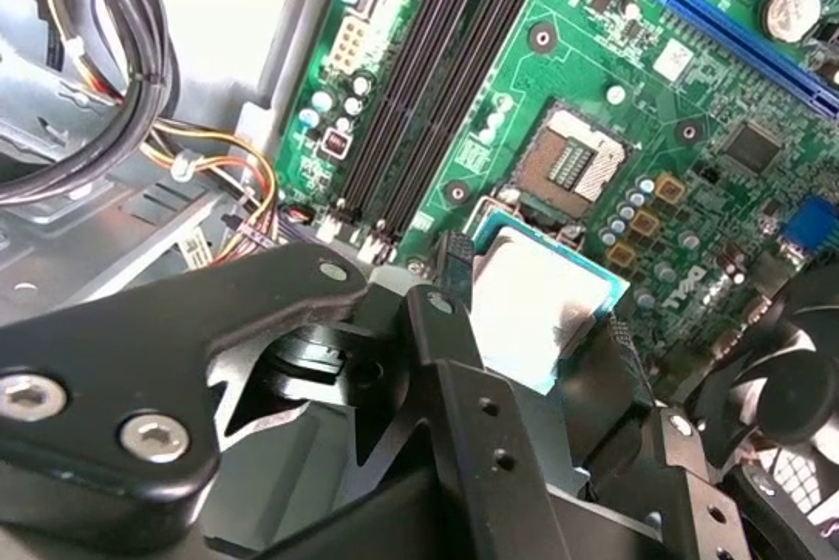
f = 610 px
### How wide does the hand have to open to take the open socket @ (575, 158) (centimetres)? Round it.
Roughly 4 centimetres.

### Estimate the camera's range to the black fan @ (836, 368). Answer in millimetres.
Estimated at 210 millimetres.

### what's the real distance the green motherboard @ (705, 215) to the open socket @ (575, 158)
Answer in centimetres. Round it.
Approximately 7 centimetres.

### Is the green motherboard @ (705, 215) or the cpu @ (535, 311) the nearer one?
Looks like the cpu.

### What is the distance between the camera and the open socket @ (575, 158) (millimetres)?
272 millimetres from the camera.

